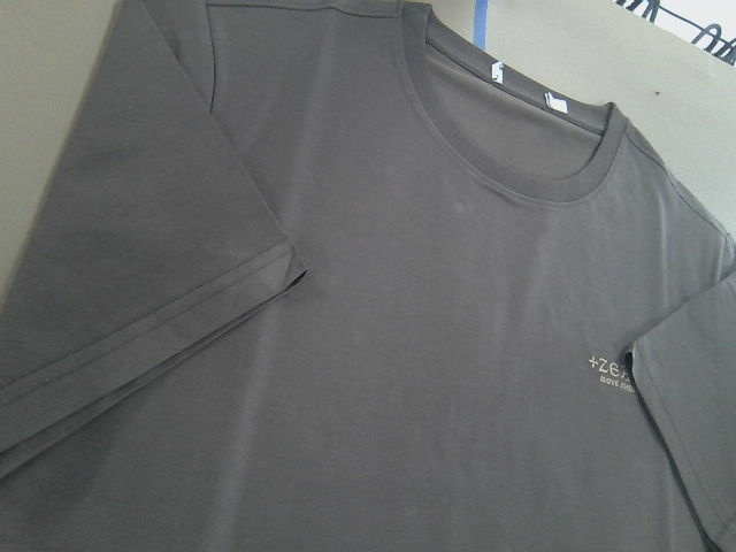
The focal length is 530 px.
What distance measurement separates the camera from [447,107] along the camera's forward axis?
1.173ft

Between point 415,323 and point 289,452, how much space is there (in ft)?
0.33

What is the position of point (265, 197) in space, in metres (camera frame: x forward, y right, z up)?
(0.286, -0.055, 0.044)

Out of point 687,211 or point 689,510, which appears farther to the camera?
point 687,211

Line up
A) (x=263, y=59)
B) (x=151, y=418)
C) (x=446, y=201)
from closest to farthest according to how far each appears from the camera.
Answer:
(x=151, y=418) < (x=263, y=59) < (x=446, y=201)

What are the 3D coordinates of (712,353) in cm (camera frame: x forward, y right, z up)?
(40.9, 26.4, -5.7)

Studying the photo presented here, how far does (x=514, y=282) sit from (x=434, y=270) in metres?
0.06

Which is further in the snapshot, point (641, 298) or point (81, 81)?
point (641, 298)

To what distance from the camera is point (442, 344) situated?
0.31 m

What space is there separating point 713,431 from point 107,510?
1.288 feet

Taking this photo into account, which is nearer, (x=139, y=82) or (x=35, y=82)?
(x=35, y=82)

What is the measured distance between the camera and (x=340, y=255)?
29.6 cm

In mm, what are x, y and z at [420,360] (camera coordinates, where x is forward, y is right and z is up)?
(301, 29, -46)

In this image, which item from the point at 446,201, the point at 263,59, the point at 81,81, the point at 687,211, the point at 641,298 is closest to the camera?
the point at 81,81

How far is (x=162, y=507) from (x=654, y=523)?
30.0 centimetres

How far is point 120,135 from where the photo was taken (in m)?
0.26

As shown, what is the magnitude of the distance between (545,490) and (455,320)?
11.3cm

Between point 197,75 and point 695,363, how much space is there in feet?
1.29

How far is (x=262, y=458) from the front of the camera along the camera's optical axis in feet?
0.83

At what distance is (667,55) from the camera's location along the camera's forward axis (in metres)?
0.49

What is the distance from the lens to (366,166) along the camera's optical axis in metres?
0.32

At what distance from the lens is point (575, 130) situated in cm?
40.6

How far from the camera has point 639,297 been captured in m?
0.39
